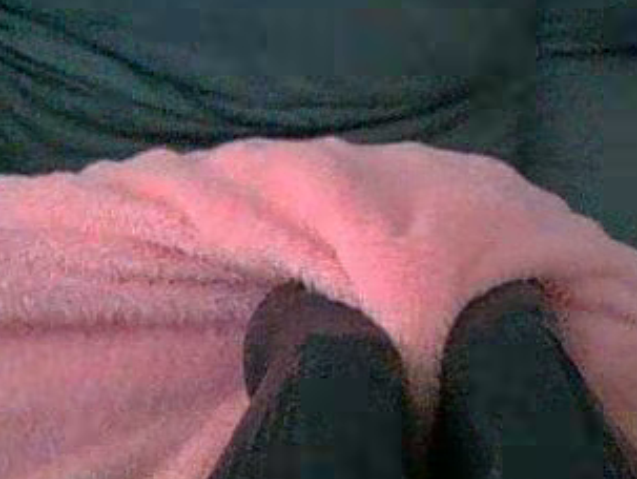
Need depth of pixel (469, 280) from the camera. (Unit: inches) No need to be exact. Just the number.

3

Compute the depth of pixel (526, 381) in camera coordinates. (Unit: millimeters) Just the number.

69

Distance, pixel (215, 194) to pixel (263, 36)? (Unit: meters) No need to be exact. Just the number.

0.57

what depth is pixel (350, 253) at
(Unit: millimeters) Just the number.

91

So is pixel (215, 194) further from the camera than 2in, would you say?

Yes.

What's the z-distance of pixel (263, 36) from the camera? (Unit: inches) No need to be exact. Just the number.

26

